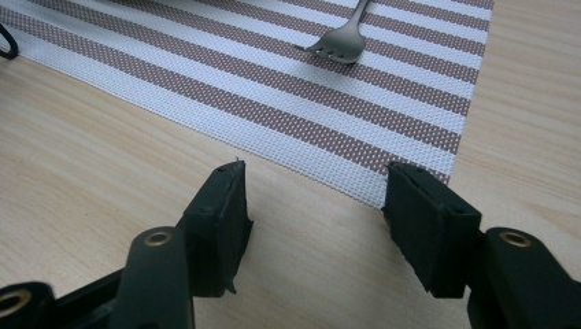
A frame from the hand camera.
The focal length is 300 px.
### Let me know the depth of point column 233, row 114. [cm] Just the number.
13.6

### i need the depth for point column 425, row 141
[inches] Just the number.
5.0

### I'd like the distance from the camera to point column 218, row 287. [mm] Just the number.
68

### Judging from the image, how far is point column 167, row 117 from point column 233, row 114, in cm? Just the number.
3.0

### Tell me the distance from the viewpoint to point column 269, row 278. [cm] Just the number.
9.9

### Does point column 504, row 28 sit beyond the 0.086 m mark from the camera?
Yep.

